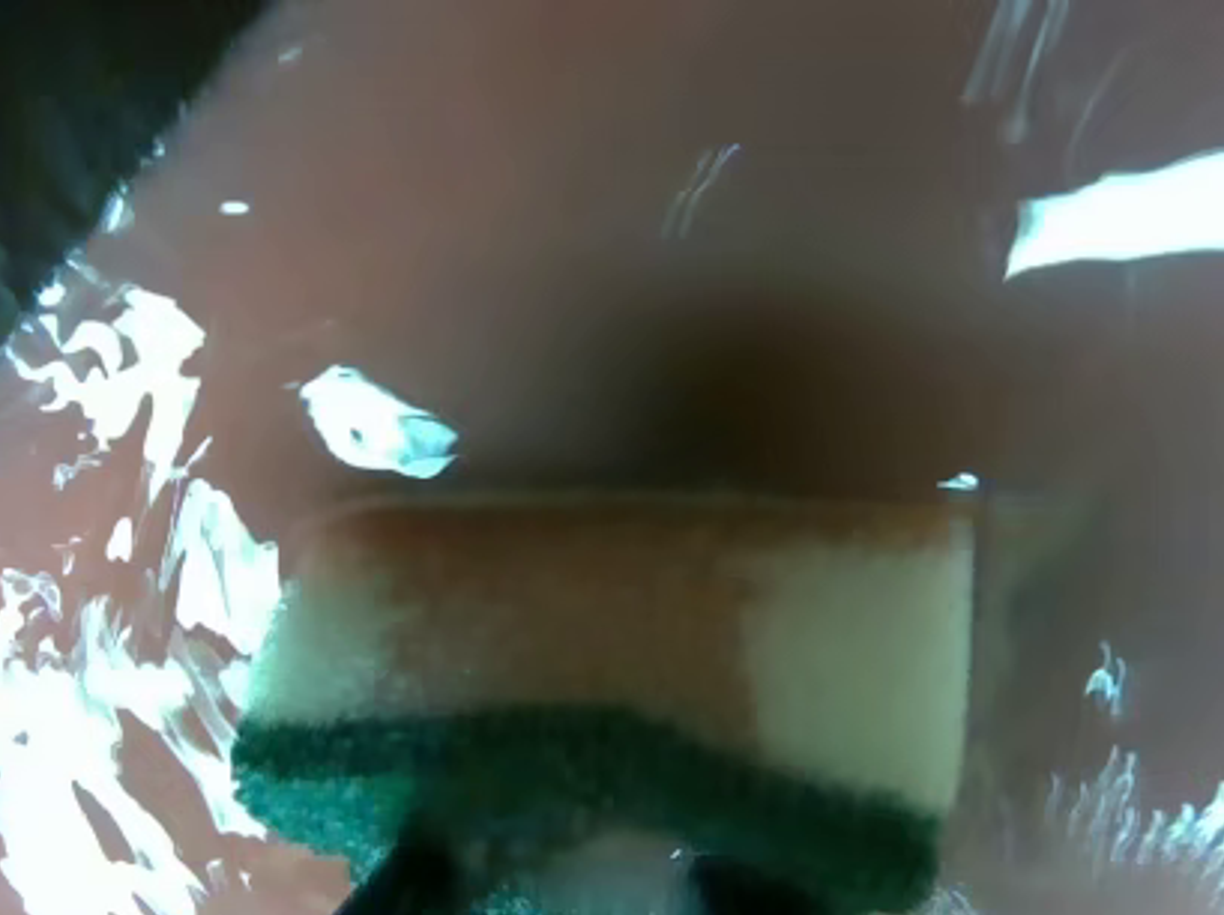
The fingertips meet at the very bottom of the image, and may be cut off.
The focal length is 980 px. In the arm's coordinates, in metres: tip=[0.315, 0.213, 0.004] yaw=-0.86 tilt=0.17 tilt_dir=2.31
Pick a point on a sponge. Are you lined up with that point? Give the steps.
Sponge: at (612, 704)
Spot straight below the gripper: (558, 884)
Offset right in the picture ≈ 0.005 m
Offset up in the picture ≈ 0.026 m
Picture right, in the arm's axes = (cos(yaw), sin(yaw)) = (cos(-0.86), sin(-0.86)) = (0.652, -0.758)
Picture up, in the arm's axes = (-sin(yaw), cos(yaw)) = (0.758, 0.652)
Move = offset right × picture right + offset up × picture up = 0.005 × (0.652, -0.758) + 0.026 × (0.758, 0.652) = (0.023, 0.013) m
Goal = tip + move = (0.315, 0.213) + (0.023, 0.013) = (0.338, 0.226) m
Distance to move = √(0.023² + 0.013²) = 0.026 m
Lined up (within 0.02 m)? 0.026 ≥ 0.02, so no
